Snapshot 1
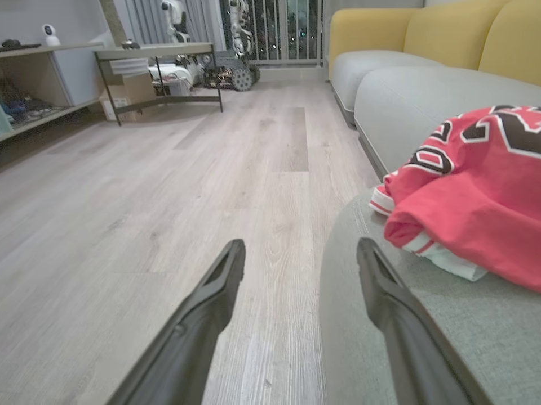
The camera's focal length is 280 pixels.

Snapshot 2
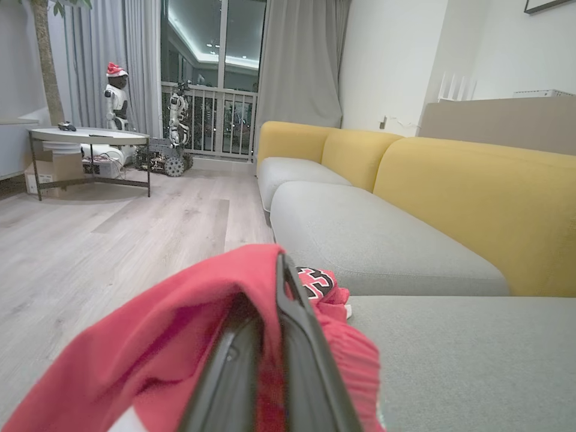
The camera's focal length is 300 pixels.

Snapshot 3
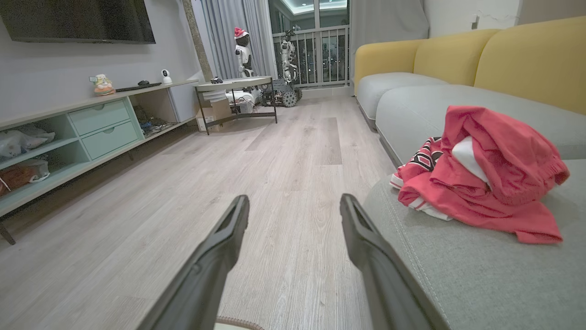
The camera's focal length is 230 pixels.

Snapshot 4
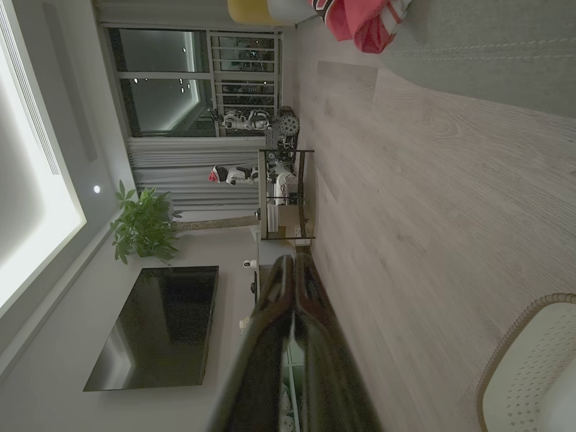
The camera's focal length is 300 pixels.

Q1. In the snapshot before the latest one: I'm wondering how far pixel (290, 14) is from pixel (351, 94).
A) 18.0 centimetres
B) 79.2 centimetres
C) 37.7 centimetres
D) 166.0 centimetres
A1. D

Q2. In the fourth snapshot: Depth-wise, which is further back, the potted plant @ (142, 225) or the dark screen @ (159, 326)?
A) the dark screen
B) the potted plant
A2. B

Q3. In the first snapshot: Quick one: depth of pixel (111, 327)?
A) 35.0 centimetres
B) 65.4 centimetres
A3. B

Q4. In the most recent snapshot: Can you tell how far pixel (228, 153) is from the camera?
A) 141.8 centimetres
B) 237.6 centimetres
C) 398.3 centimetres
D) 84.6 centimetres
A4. C

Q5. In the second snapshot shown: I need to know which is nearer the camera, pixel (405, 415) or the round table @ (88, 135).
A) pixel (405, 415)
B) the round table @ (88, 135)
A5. A

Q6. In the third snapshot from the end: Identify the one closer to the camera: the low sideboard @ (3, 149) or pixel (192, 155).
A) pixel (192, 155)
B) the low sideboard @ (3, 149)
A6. B

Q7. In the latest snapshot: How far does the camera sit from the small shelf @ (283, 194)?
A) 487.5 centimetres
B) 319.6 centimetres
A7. B

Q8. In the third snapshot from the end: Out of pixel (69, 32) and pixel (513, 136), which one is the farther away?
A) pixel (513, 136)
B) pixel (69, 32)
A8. B

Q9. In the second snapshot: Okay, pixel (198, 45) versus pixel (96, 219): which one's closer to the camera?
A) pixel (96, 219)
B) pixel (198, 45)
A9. A

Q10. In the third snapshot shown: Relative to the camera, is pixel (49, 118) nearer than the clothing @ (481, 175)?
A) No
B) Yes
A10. A

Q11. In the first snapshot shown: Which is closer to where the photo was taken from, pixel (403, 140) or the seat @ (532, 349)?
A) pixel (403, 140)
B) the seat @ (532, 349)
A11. B

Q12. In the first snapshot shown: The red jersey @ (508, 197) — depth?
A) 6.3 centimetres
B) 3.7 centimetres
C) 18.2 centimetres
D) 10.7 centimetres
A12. C

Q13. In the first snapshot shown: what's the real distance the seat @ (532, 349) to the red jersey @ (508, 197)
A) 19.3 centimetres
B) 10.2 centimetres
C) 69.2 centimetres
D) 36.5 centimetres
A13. B

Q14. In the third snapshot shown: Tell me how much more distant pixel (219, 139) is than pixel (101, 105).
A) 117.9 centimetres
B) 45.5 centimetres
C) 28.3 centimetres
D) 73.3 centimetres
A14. D

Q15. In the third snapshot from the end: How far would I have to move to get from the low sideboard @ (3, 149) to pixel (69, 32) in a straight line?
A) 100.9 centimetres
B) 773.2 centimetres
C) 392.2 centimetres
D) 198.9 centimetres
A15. D

